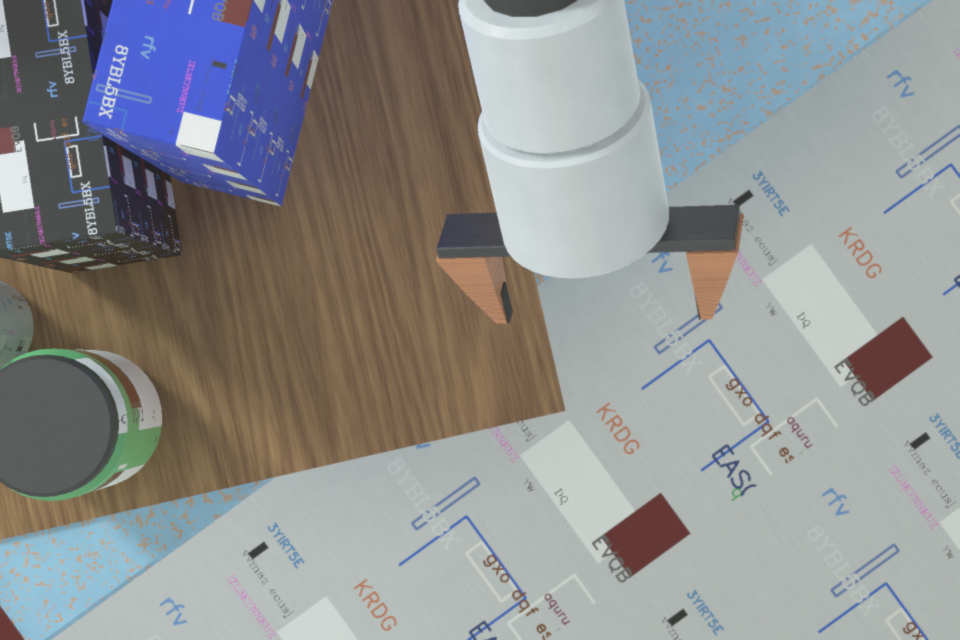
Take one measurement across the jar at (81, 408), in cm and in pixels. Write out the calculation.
True size: about 7.0 cm
Endpoints: (81, 350), (81, 494)
Size in pixels = 494 - 350 = 144 px
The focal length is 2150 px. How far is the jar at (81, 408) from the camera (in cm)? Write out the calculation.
Distance from the camera = focal length * true size / size in pixels = 2150 * 7.0 / 144 = 104.5 cm
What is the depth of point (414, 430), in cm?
116.3
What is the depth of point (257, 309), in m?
1.164
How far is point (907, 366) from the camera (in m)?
2.050
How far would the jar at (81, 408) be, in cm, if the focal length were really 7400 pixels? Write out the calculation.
Distance from the camera = focal length * true size / size in pixels = 7400 * 7.0 / 144 = 359.7 cm
